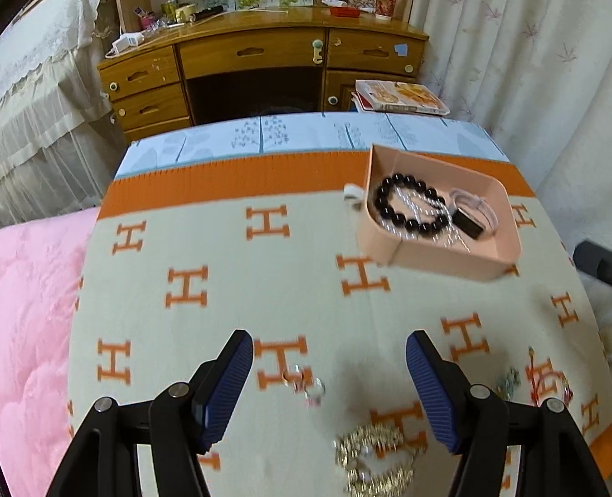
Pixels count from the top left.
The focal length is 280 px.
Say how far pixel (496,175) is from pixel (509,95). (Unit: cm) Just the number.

35.0

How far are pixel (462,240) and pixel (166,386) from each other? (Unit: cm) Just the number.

33.9

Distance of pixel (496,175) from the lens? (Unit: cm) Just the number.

35.4

